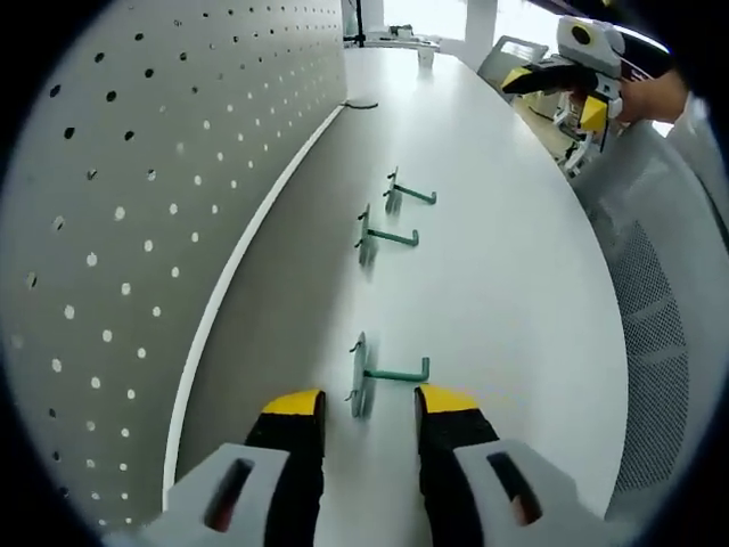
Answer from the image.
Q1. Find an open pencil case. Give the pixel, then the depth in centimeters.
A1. not in this picture

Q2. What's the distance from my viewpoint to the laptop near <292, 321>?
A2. can't see any laptop

